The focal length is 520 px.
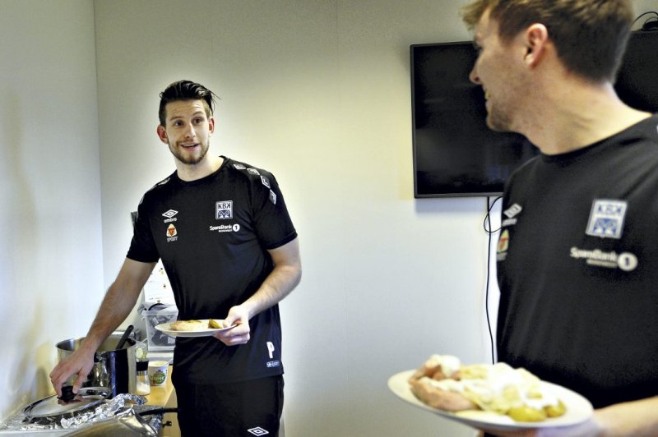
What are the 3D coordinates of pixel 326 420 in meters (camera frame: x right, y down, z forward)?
(-0.02, 1.09, 2.82)

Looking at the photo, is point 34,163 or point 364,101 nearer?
point 34,163

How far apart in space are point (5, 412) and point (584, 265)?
1856mm

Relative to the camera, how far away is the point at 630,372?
2.75ft

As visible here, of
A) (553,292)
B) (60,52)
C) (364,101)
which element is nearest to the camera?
(553,292)

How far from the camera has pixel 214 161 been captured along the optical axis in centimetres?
194

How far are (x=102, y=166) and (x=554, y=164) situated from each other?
2.41m

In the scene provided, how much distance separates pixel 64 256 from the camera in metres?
2.28

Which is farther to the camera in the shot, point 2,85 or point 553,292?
point 2,85

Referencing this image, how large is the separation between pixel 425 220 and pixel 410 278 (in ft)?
1.03

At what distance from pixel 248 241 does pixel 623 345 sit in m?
1.24

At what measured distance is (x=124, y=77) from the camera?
2758mm

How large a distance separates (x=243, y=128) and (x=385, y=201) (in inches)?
33.2

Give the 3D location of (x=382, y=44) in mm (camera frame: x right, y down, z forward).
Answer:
(277, -907, 2732)

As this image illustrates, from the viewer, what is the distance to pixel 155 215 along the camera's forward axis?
6.23 feet

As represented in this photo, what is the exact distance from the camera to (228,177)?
1890 mm

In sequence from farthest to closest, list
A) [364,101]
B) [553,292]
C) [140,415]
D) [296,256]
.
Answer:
[364,101], [296,256], [140,415], [553,292]

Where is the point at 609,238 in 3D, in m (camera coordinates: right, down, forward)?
(0.46, 0.03, 0.85)

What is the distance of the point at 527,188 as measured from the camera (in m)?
1.09

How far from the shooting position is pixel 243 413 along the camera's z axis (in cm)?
173

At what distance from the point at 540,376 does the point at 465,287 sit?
1.83 m

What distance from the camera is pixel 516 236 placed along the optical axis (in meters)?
1.06

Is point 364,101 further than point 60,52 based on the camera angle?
Yes
